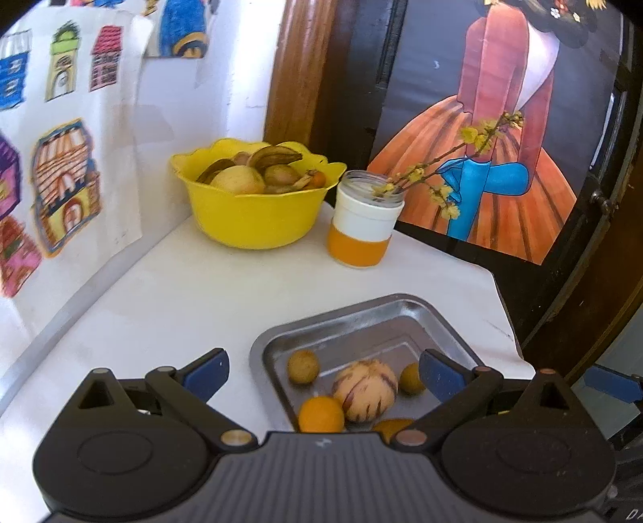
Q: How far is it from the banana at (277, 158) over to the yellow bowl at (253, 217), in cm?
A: Around 12.0 centimeters.
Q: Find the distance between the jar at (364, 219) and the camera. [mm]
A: Estimated at 324 millimeters.
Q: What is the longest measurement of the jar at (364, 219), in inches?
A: 4.5 inches end to end.
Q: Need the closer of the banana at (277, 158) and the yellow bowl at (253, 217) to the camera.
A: The yellow bowl is nearer the lens.
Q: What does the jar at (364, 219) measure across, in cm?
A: The jar at (364, 219): about 7.2 centimeters.
